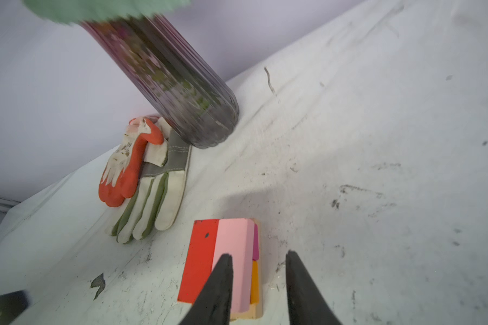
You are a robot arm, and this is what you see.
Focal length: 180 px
gripper right or left of the pink bar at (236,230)? Answer: right
What 3D move in camera directions (left/right, up/down, forward/back) takes the orange glove at (120,178) to the position of the pink bar at (236,230)? Answer: right by 213mm; down by 23mm; back by 155mm
